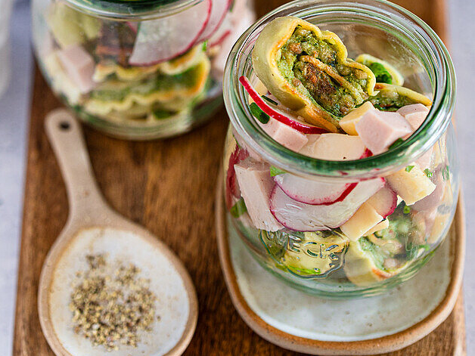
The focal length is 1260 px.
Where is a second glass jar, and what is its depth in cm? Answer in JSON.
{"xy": [125, 26], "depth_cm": 49.2}
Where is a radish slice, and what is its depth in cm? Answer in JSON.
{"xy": [321, 211], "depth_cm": 44.0}
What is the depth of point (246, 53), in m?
0.461
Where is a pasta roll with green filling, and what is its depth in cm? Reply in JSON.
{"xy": [310, 72], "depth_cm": 44.8}
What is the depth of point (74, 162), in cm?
54.4
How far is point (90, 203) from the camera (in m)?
0.531
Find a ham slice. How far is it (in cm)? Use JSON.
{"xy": [256, 193], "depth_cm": 45.5}
